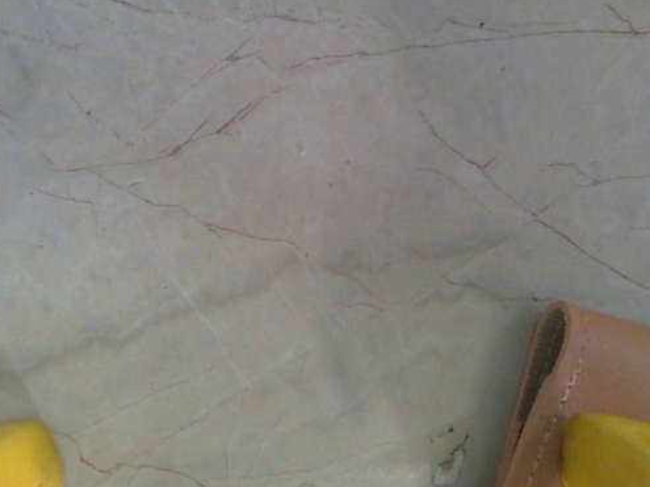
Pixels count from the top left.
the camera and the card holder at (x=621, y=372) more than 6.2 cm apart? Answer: yep
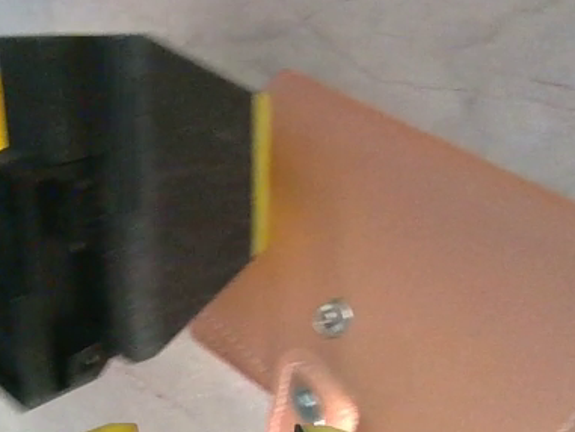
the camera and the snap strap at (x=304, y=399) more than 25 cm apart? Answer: nope
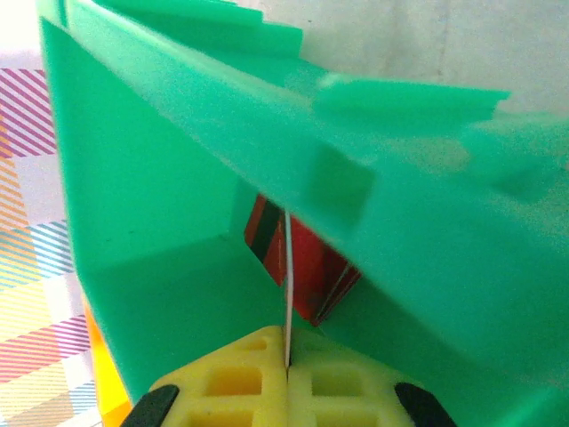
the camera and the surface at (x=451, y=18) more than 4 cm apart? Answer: yep
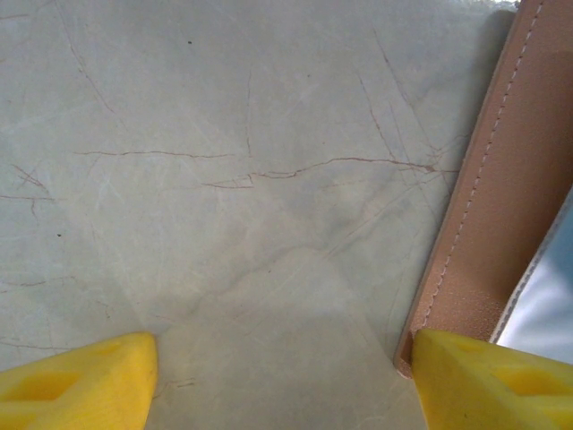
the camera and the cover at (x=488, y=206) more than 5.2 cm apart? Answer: yep
